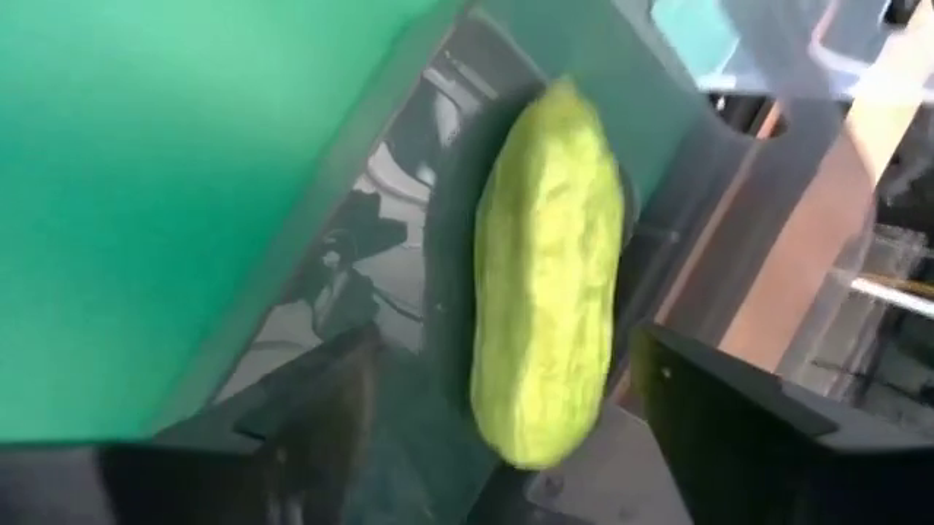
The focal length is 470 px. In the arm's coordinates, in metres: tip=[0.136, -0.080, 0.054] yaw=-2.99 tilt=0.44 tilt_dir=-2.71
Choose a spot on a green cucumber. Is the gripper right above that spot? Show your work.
Green cucumber: pixel (547, 277)
Going straight down, the gripper lands at: (417, 273)
Offset right in the image ≈ 0.025 m
Offset up in the image ≈ 0.006 m
Image right, in the arm's axes = (cos(yaw), sin(yaw)) = (cos(-2.99), sin(-2.99)) = (-0.989, -0.151)
Image up, in the arm's axes = (-sin(yaw), cos(yaw)) = (0.151, -0.989)
Move = offset right * image right + offset up * image up = 0.025 * (-0.989, -0.151) + 0.006 * (0.151, -0.989) = (-0.024, -0.010) m
Target = tip + move = (0.136, -0.080) + (-0.024, -0.010) = (0.112, -0.090) m
Distance to move = sqrt((-0.024)^2 + (-0.010)^2) = 0.026 m
Lined up (within 0.02 m)? 0.026 >= 0.02, so no
